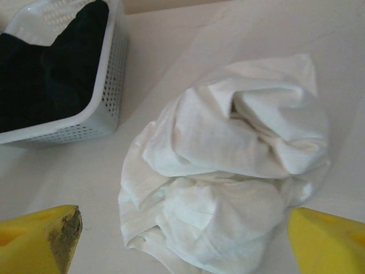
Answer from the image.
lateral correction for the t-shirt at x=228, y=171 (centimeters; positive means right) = 4.3
